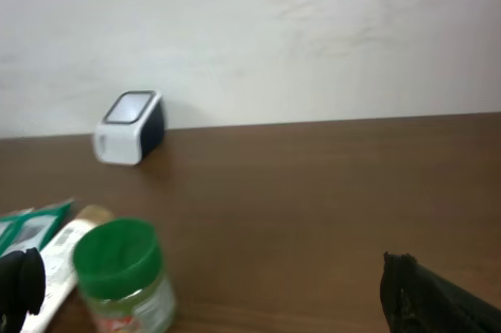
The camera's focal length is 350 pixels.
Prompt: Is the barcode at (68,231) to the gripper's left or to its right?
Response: left

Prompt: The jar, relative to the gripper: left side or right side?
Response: left

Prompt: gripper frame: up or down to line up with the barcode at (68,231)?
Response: down

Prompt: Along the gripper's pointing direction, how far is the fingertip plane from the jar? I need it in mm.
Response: approx. 107 mm

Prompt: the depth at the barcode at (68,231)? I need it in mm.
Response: approx. 349 mm

